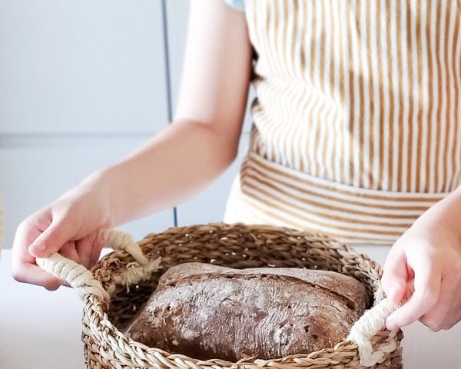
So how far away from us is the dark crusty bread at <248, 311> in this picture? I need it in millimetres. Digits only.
999

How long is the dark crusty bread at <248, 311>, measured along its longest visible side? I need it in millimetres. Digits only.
230

